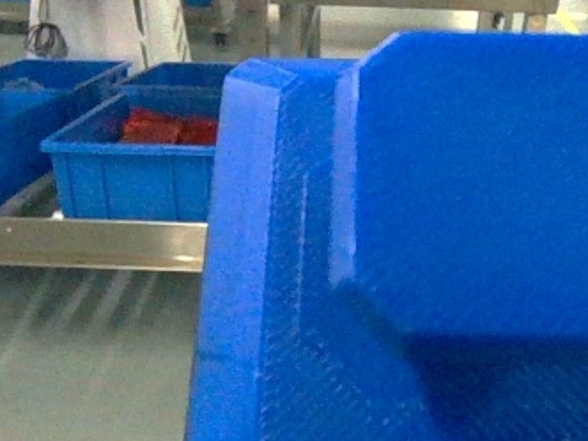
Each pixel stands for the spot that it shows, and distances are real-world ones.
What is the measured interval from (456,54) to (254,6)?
51.21 inches

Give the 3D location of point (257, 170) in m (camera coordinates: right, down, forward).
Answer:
(-0.003, -0.005, 0.068)

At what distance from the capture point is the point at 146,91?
5.978 ft

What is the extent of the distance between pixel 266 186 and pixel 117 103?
1.76 meters

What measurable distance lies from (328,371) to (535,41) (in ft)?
0.11

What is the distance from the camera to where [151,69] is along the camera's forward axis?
2135 millimetres

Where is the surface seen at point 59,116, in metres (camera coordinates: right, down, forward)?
(-0.560, -0.251, 1.802)

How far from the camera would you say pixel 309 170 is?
0.07 m

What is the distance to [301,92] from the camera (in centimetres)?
7.1

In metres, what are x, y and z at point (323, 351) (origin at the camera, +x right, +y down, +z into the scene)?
(0.003, 0.011, 0.062)

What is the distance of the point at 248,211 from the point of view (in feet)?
0.22

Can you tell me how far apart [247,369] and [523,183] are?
2.8cm

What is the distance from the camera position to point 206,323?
6.5 centimetres

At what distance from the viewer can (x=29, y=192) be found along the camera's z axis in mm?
1587

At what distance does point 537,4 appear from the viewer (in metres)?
1.32

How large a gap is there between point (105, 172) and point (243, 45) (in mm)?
359

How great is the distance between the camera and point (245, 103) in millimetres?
71
